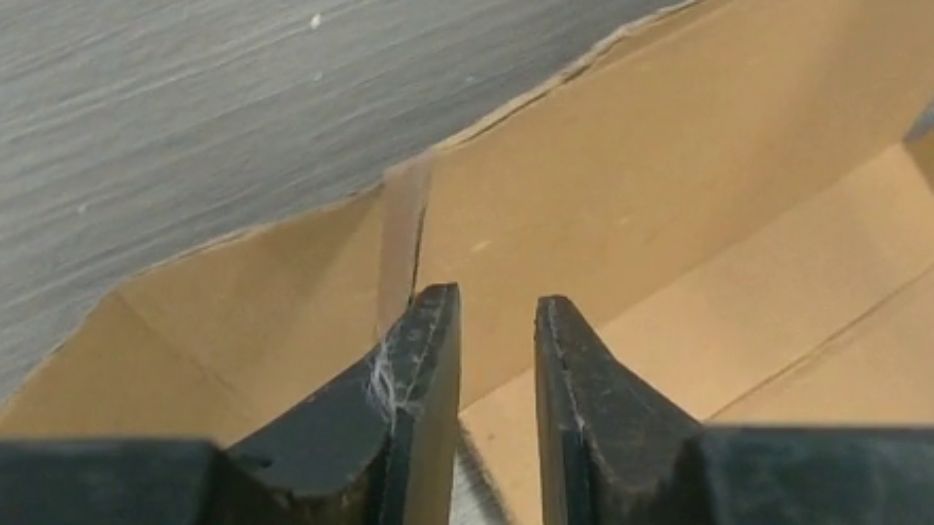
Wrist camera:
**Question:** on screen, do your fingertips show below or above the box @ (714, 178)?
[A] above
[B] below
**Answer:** B

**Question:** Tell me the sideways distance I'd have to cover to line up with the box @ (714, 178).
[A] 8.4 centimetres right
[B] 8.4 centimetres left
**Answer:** A

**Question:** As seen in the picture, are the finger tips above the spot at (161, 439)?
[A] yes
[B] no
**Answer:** A

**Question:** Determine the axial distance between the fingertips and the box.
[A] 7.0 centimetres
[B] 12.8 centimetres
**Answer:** B

